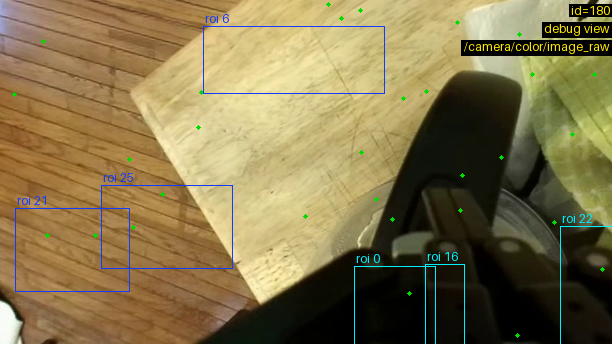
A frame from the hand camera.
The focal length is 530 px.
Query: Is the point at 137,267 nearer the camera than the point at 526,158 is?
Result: no
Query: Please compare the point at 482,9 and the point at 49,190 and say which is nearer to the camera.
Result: point at 482,9
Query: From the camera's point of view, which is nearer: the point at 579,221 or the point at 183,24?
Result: point at 579,221
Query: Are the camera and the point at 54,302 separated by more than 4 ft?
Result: yes
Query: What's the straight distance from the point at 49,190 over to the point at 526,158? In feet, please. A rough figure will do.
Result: 6
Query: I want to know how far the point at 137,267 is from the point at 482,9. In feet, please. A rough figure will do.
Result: 5
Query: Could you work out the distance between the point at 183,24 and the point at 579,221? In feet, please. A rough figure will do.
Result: 4
